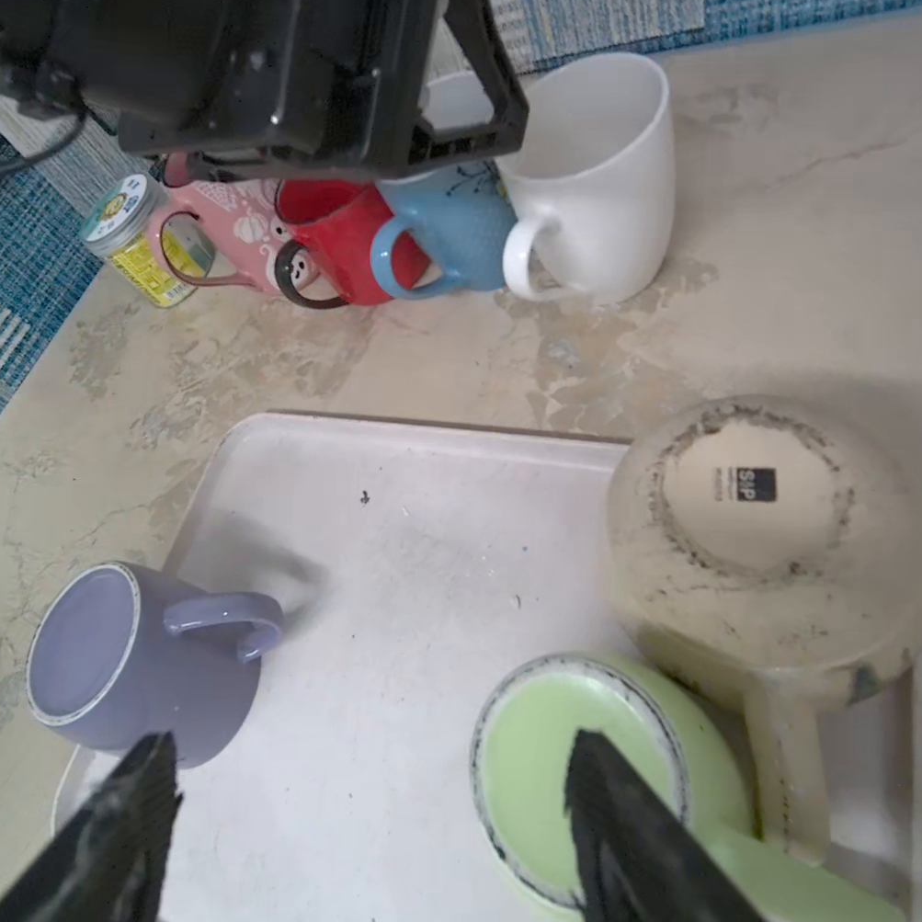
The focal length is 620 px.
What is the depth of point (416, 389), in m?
0.399
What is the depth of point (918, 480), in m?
0.250
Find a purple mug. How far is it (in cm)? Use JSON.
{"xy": [146, 653], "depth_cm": 28.8}
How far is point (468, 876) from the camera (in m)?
0.253
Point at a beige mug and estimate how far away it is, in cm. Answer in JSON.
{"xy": [771, 530], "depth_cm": 18.2}
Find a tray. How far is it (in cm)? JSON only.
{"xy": [422, 538], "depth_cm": 34.1}
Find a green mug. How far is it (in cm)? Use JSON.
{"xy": [563, 695], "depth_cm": 17.4}
